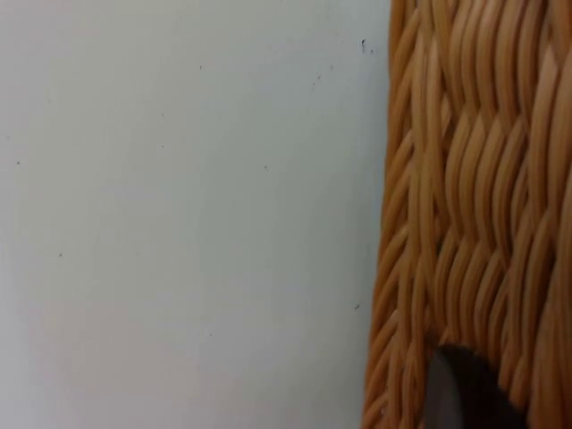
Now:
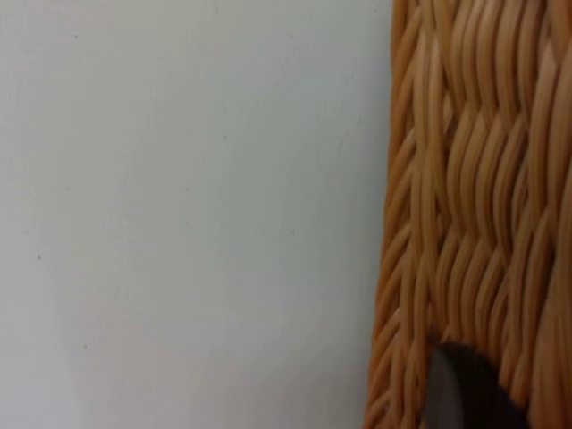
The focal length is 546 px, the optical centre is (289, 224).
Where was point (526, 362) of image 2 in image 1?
on the gripper
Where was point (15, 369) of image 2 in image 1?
out of view
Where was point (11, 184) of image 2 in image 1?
out of view
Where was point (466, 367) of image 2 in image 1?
on the gripper
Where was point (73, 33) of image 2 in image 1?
out of view
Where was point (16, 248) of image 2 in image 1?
out of view
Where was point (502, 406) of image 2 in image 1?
on the gripper
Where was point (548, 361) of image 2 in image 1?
on the gripper
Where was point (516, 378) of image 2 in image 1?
on the gripper
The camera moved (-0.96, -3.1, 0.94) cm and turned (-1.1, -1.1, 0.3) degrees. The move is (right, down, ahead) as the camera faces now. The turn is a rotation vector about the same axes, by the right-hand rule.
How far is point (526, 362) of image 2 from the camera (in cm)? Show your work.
Same point in image 1: it moves with the camera, so can't triangulate
Estimated depth ≈ 9.4 cm
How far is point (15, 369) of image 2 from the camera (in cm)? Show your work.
Same point in image 1: out of view, so can't triangulate
Estimated depth ≈ 17.7 cm
